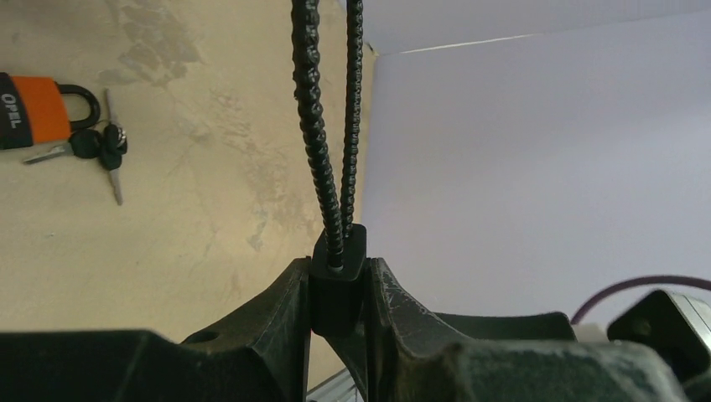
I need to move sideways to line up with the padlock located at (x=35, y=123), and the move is 8.0 in to the left.
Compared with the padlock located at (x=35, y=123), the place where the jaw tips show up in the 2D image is lower.
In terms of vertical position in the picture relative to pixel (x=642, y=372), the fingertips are further up.
